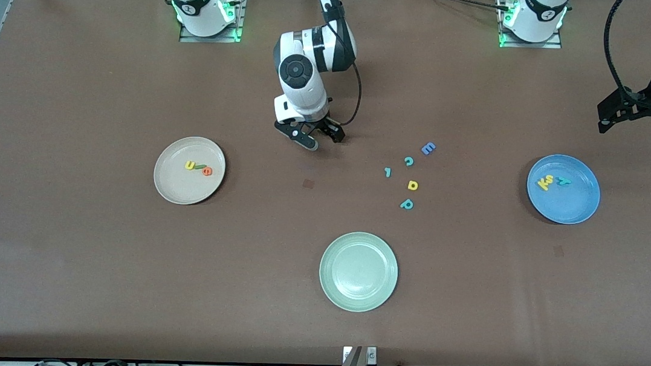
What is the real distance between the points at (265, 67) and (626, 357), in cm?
126.2
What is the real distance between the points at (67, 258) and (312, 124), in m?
0.74
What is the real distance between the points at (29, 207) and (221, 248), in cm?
55.3
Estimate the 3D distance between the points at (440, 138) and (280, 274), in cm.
58.8
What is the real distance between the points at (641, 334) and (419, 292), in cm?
55.9
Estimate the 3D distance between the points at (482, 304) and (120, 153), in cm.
109.0
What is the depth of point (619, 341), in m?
0.98
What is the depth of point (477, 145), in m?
1.15
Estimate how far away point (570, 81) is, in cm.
121.3
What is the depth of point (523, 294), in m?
1.01
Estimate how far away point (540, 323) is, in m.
0.98
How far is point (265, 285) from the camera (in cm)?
101.9
